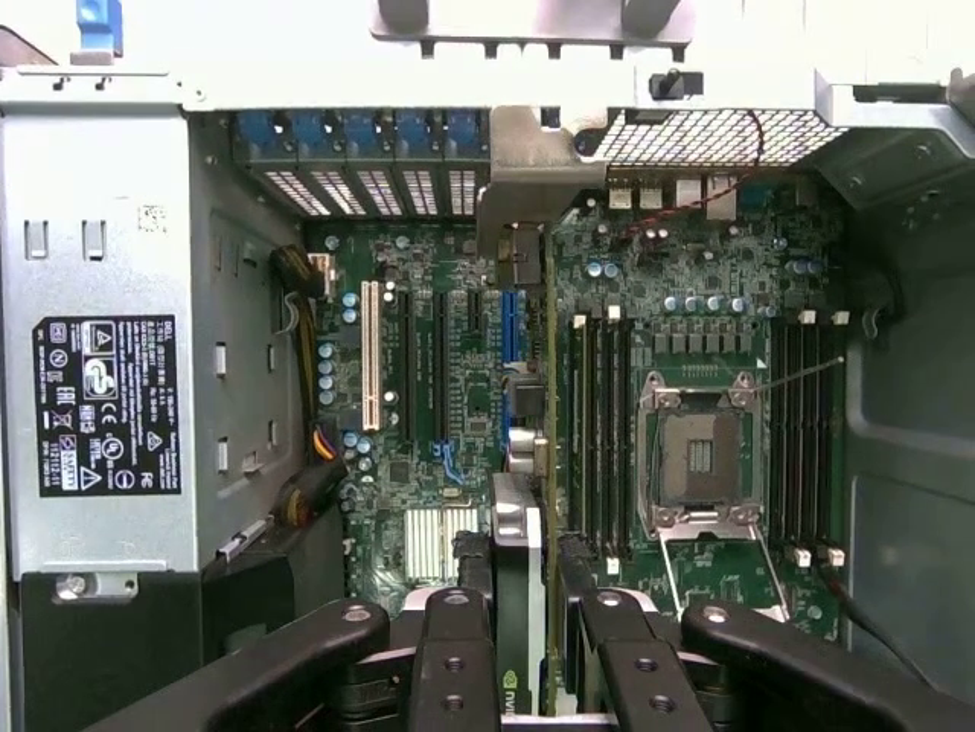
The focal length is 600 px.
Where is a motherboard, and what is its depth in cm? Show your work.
Pixel: (698, 331)
Edge pixels: (320, 408), (841, 408)
Size in pixels = 841 − 320 = 521 px
Physical size ≈ 31.8 cm
Depth = focal length × physical size ÷ size in pixels = 600 × 31.8 ÷ 521 = 36.6 cm
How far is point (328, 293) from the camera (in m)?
0.34
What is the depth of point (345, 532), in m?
0.36
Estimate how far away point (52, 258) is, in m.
0.21
